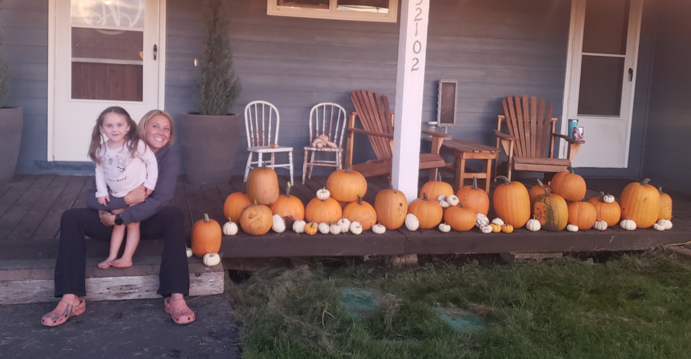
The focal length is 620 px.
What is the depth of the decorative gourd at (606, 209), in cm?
397.1
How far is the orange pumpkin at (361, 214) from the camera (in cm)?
368.2
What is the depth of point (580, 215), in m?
3.88
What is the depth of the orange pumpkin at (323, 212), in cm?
365.6
